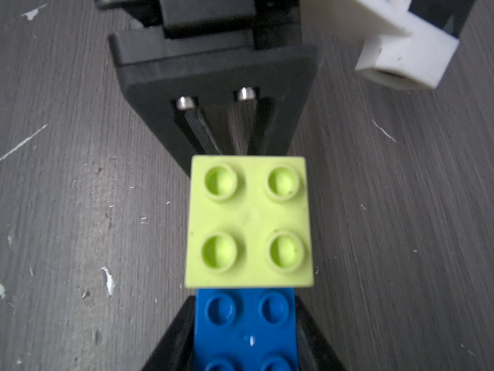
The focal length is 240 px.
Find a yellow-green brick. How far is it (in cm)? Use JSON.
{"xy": [248, 216], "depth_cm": 6.8}
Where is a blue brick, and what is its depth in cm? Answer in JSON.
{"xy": [244, 341], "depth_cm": 7.0}
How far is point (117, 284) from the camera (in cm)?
14.3
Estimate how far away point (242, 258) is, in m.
0.07
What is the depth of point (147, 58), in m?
0.08
